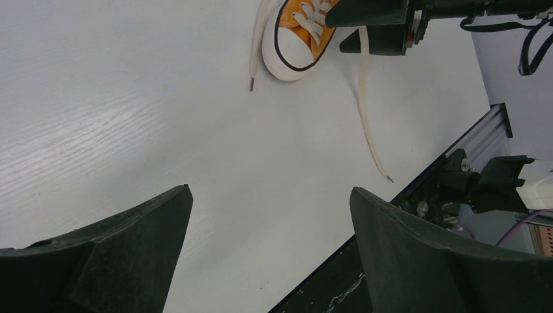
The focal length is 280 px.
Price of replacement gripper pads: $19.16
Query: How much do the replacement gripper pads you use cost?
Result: $19.16
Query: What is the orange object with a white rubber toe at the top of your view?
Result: It is a sneaker with its laces hanging loose.
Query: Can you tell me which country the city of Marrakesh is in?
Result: Marrakesh is in Morocco.
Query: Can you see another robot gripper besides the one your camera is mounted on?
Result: Yes.
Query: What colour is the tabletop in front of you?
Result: White or light grey.
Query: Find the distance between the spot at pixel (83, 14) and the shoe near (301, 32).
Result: 9.3 inches
